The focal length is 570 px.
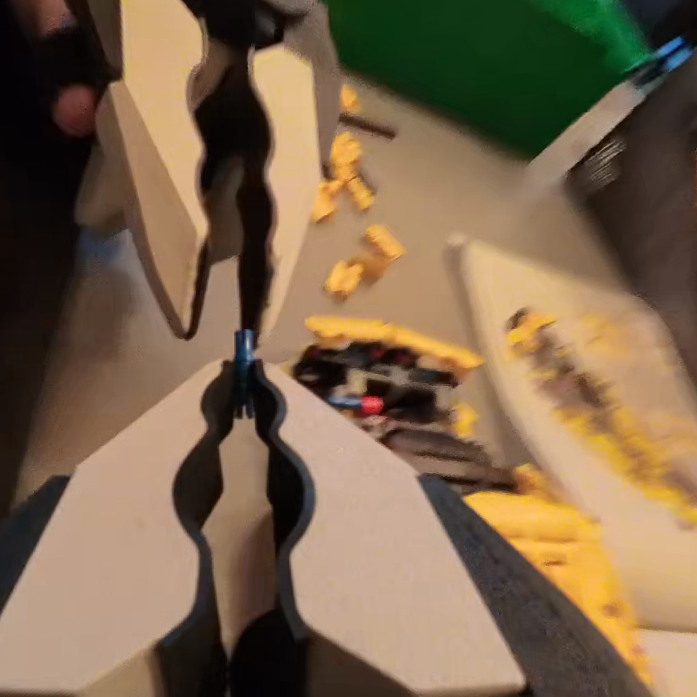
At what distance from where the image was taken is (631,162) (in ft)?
1.808

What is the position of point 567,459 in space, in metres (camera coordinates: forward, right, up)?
(0.318, 0.111, -0.063)

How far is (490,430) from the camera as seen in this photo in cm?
32.5

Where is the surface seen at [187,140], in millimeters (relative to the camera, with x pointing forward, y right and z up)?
(153, -44, 53)

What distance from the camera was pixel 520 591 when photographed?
0.076 m

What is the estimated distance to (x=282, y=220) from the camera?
0.170m

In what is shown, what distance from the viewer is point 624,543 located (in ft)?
0.915

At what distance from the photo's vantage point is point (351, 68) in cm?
51.4

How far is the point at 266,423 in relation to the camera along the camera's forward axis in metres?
0.122

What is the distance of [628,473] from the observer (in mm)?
335

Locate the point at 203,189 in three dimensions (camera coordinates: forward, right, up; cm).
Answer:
(21.0, -5.5, 5.6)

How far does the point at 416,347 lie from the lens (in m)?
0.285
